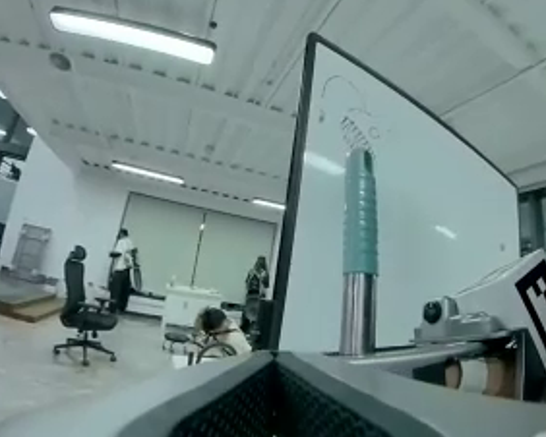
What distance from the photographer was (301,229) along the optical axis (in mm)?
496

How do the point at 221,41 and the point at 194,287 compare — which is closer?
the point at 221,41

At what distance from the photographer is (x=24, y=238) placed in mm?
4565

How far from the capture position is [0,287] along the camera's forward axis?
360.3 cm

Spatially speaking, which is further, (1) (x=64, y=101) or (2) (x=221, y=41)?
(1) (x=64, y=101)

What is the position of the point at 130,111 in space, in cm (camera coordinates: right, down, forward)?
(-172.9, -130.6, 321.4)

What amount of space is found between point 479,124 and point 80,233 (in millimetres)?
6269

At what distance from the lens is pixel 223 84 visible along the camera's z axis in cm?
256.1

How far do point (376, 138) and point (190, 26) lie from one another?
196.9 cm

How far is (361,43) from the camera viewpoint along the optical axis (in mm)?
1869

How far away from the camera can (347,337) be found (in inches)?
6.30

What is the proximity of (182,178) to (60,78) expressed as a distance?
7.825 ft

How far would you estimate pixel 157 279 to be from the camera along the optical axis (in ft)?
16.018

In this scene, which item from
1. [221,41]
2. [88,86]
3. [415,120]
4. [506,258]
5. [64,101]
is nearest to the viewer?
[415,120]

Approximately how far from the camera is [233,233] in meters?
5.169

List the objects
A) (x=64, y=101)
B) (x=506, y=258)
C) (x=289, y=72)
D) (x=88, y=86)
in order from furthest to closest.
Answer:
(x=64, y=101) > (x=88, y=86) > (x=289, y=72) > (x=506, y=258)

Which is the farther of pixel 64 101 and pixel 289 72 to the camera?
pixel 64 101

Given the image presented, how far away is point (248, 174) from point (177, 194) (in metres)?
1.379

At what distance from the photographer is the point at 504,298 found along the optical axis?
0.498 feet

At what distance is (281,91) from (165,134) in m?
1.960

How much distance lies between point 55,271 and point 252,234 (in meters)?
3.834

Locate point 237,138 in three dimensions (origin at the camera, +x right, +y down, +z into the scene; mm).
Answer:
(-458, -1033, 3638)

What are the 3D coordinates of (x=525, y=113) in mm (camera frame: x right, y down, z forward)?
(2280, -942, 2060)
